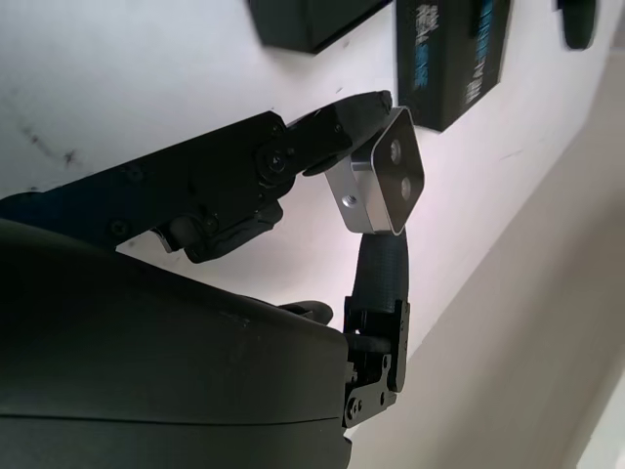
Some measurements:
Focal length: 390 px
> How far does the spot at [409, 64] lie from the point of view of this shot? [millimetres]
Looks like 261 mm.
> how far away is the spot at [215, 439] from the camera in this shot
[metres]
It's about 0.065 m away.
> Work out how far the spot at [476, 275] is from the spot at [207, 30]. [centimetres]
The distance is about 57.3 cm.
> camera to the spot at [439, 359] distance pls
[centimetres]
That's 62.7 cm.
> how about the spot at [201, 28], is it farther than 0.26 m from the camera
Nope.
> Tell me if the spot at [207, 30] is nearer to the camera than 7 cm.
Nope.
